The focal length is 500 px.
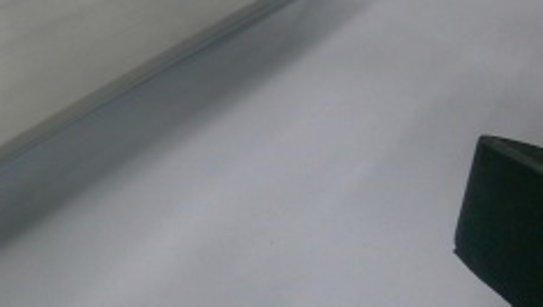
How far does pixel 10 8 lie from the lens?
0.289 metres

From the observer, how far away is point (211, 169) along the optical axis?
252 millimetres

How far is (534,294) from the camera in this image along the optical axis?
74mm

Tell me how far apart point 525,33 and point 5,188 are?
1.157ft

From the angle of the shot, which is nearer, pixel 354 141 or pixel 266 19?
pixel 354 141

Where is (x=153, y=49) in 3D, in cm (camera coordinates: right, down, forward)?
(-6.8, -6.0, 28.3)

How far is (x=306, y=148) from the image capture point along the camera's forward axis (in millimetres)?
273

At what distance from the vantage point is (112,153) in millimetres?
248

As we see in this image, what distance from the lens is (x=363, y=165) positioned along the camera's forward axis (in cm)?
27.2

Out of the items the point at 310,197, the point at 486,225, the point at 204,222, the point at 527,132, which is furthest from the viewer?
the point at 527,132

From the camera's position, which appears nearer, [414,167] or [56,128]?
[56,128]

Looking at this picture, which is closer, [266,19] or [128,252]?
[128,252]

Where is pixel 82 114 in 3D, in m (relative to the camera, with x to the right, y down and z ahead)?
(-0.100, -0.021, 0.253)

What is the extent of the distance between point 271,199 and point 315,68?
10.7cm

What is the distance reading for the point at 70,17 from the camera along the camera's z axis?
0.291m

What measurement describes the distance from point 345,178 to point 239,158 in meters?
0.055

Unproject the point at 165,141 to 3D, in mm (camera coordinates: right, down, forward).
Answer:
(-56, -6, 259)

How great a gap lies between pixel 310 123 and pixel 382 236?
0.249 ft

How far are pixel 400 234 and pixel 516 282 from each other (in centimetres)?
17.4

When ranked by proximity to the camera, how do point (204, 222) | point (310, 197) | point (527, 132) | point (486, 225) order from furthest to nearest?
1. point (527, 132)
2. point (310, 197)
3. point (204, 222)
4. point (486, 225)

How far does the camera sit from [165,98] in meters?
0.280

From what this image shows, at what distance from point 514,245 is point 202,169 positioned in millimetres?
188

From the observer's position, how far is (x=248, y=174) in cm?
25.5
